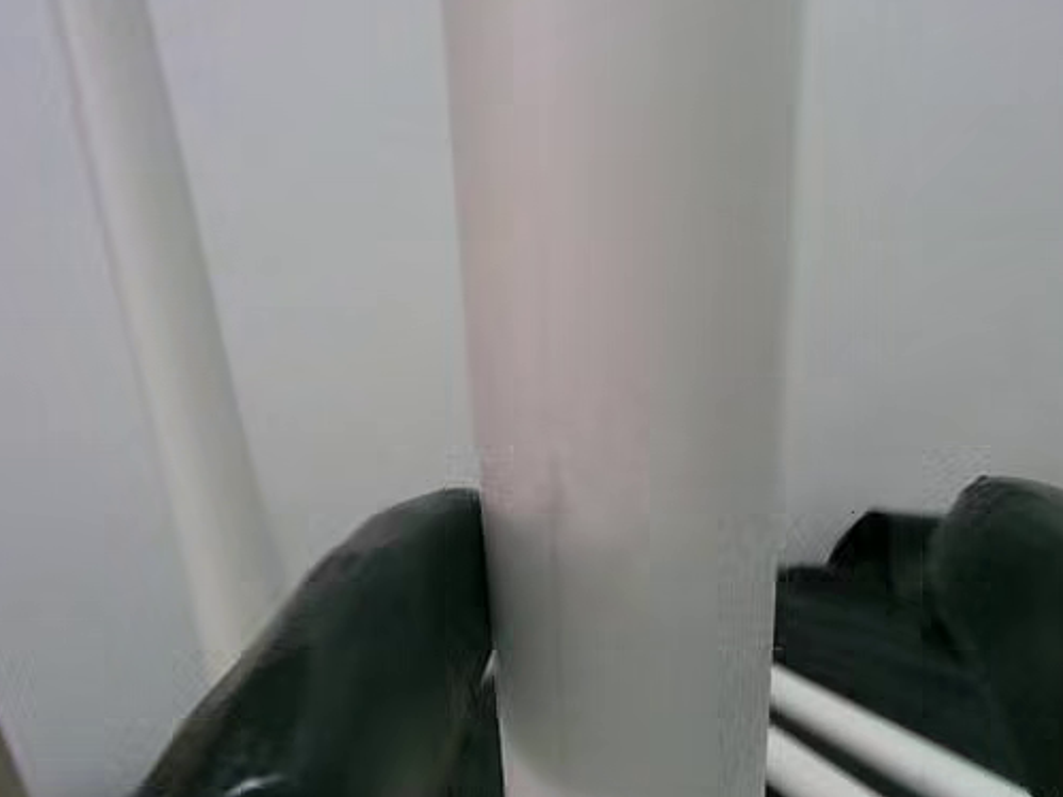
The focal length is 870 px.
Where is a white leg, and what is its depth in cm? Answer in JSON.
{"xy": [618, 480], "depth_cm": 8.1}
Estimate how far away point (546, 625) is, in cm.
8.7
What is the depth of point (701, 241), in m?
0.078
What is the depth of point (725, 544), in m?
0.087
